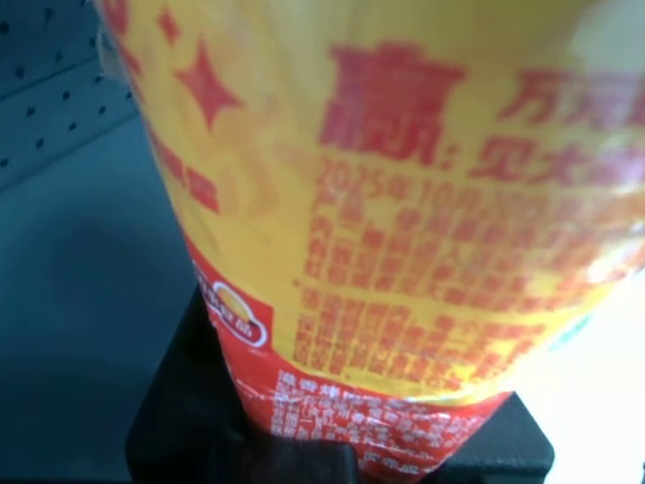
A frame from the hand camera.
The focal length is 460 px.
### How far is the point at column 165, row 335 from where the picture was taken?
Looks like 23.3 cm.

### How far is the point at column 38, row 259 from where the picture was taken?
Looks like 23.9 cm.

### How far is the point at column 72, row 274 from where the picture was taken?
Looks like 23.9 cm.

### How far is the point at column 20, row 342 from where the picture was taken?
Looks like 21.0 cm.

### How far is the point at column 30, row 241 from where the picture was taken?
Looks like 24.4 cm.

